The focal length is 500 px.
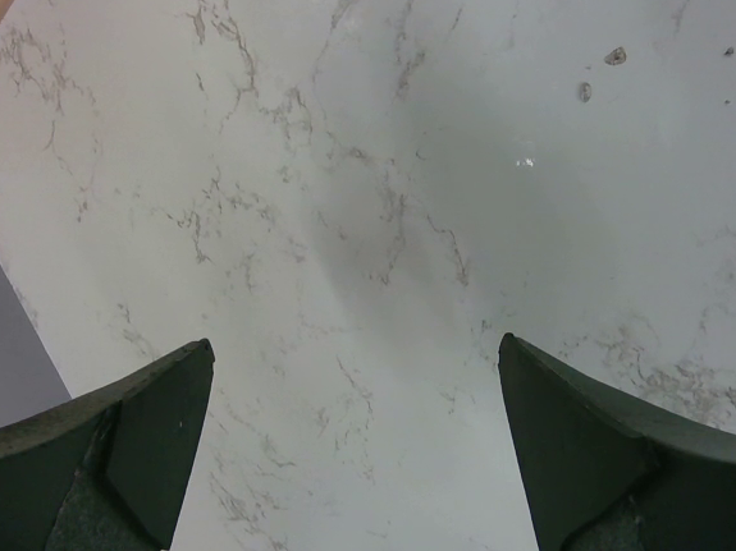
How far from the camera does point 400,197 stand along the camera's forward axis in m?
0.187

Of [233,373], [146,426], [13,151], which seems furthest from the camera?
[13,151]

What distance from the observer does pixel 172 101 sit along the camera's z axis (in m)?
0.220

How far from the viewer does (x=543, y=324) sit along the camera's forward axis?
17.6 cm

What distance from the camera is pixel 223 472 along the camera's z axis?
0.890 ft

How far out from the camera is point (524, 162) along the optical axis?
6.52 inches

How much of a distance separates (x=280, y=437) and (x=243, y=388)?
0.101 ft

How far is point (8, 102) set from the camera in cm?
26.7

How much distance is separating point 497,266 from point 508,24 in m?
0.078

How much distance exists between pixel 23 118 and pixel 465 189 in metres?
0.242

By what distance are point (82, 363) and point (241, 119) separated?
0.639ft

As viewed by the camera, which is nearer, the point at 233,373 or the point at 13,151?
the point at 233,373

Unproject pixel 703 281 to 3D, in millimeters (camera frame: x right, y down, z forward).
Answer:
(102, 2, 152)

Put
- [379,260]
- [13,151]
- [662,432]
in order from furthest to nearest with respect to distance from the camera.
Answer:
1. [13,151]
2. [379,260]
3. [662,432]

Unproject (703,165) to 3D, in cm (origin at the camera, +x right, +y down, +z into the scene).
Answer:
(9.6, -3.2, 14.5)

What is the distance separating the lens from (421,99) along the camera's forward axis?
17.4cm

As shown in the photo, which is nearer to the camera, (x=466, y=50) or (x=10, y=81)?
(x=466, y=50)

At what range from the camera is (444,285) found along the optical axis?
18.8cm

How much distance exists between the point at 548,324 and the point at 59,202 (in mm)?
257

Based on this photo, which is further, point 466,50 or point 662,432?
point 466,50

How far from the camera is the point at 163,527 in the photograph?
0.109m

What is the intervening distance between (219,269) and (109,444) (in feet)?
0.500

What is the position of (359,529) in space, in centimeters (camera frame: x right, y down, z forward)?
(-0.4, 12.4, 24.0)
